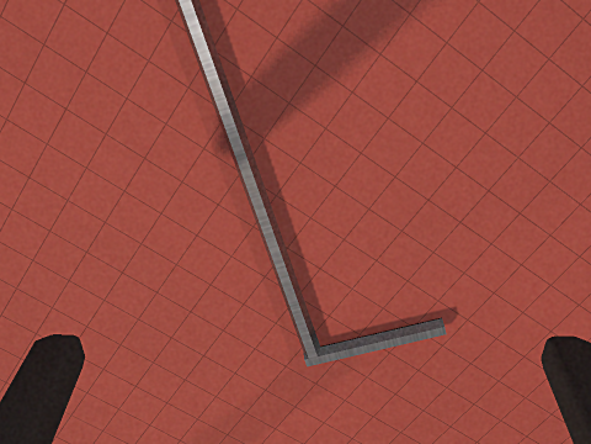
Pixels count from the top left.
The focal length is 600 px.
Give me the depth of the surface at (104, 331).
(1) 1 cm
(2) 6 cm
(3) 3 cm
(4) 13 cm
4
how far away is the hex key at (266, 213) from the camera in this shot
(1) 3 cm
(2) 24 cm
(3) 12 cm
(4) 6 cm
3
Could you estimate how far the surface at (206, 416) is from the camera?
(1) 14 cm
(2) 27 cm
1
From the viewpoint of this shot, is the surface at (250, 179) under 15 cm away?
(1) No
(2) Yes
2
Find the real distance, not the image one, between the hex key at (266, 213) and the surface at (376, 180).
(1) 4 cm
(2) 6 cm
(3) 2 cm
3
